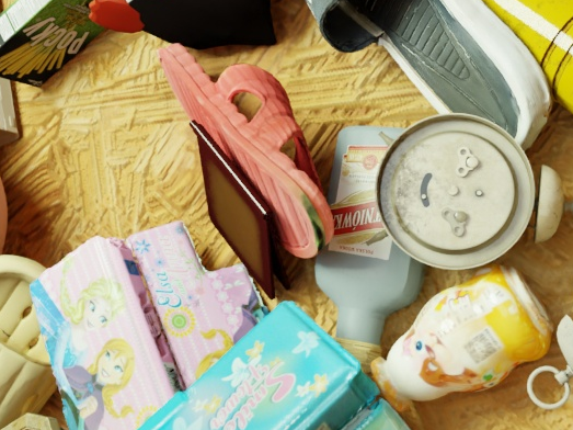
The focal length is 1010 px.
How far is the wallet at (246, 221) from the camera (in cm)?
69.1
